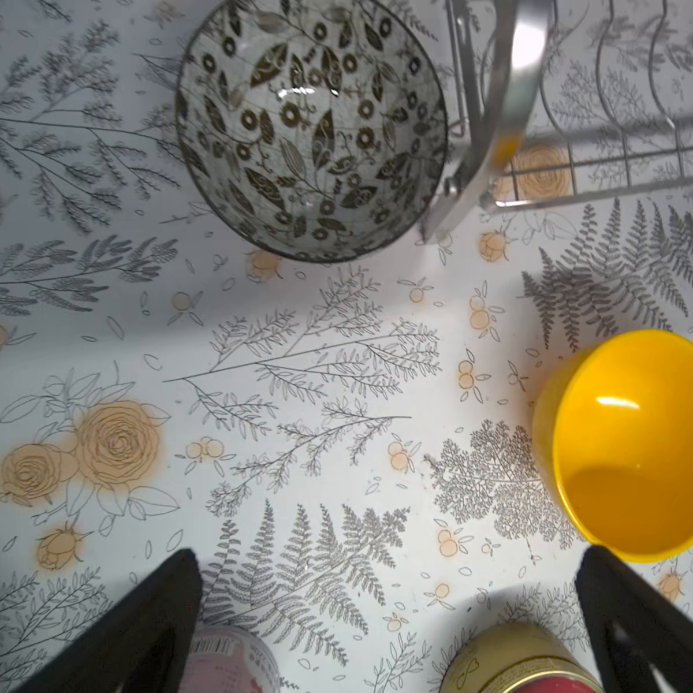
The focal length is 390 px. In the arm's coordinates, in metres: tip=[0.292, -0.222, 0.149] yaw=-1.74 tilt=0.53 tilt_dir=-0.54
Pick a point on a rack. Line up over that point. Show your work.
Rack: at (515, 90)
Spot straight below the gripper: (336, 442)
Offset right in the picture ~ 0.044 m
Offset up in the picture ~ 0.124 m
Picture right, in the arm's axes = (cos(yaw), sin(yaw)) = (cos(-1.74), sin(-1.74)) = (-0.168, -0.986)
Picture up, in the arm's axes = (-sin(yaw), cos(yaw)) = (0.986, -0.168)
Move = offset right * picture right + offset up * picture up = 0.044 * (-0.168, -0.986) + 0.124 * (0.986, -0.168) = (0.115, -0.064) m
Target = tip + move = (0.292, -0.222) + (0.115, -0.064) = (0.407, -0.286) m
Distance to move = sqrt(0.115**2 + (-0.064)**2) = 0.132 m
Lined up before the move (within 0.02 m)? 0.132 >= 0.02, so no
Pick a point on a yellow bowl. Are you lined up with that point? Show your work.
Yellow bowl: at (641, 443)
Spot straight below the gripper: (336, 442)
Offset right in the picture ~ 0.193 m
Offset up in the picture ~ -0.006 m
Picture right, in the arm's axes = (cos(yaw), sin(yaw)) = (cos(-1.74), sin(-1.74)) = (-0.168, -0.986)
Picture up, in the arm's axes = (-sin(yaw), cos(yaw)) = (0.986, -0.168)
Move = offset right * picture right + offset up * picture up = 0.193 * (-0.168, -0.986) + (-0.006) * (0.986, -0.168) = (-0.038, -0.189) m
Target = tip + move = (0.292, -0.222) + (-0.038, -0.189) = (0.254, -0.411) m
Distance to move = sqrt((-0.038)**2 + (-0.189)**2) = 0.193 m
Lined up (within 0.02 m)? 0.193 >= 0.02, so no
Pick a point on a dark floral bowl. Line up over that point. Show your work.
Dark floral bowl: at (310, 126)
Spot straight below the gripper: (336, 442)
Offset right in the picture ~ -0.015 m
Offset up in the picture ~ 0.168 m
Picture right, in the arm's axes = (cos(yaw), sin(yaw)) = (cos(-1.74), sin(-1.74)) = (-0.168, -0.986)
Picture up, in the arm's axes = (-sin(yaw), cos(yaw)) = (0.986, -0.168)
Move = offset right * picture right + offset up * picture up = -0.015 * (-0.168, -0.986) + 0.168 * (0.986, -0.168) = (0.168, -0.013) m
Target = tip + move = (0.292, -0.222) + (0.168, -0.013) = (0.460, -0.235) m
Distance to move = sqrt(0.168**2 + (-0.013)**2) = 0.169 m
Lined up before the move (within 0.02 m)? 0.169 >= 0.02, so no
